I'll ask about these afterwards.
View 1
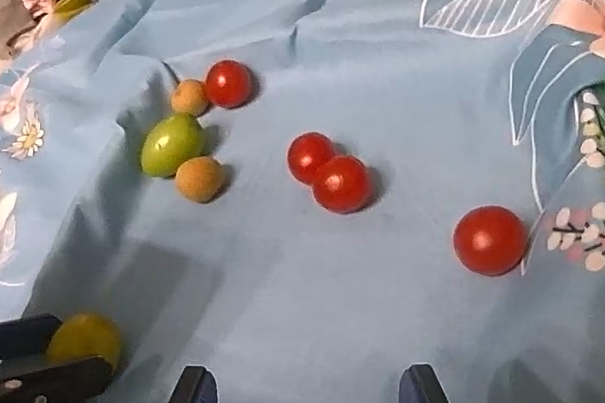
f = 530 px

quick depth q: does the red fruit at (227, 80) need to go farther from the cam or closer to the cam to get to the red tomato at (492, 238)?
closer
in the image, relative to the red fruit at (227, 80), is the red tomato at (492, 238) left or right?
right
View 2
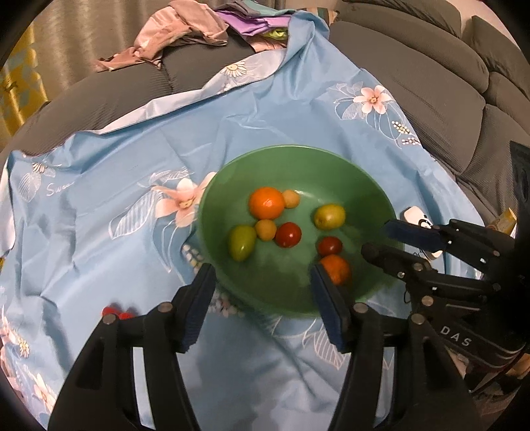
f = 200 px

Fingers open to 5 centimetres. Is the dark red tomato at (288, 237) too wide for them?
no
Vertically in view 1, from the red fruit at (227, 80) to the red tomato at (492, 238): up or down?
down
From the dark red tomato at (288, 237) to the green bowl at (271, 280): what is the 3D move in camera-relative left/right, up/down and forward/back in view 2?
left by 1.9 centimetres; down by 4.9 centimetres; back by 1.0 centimetres
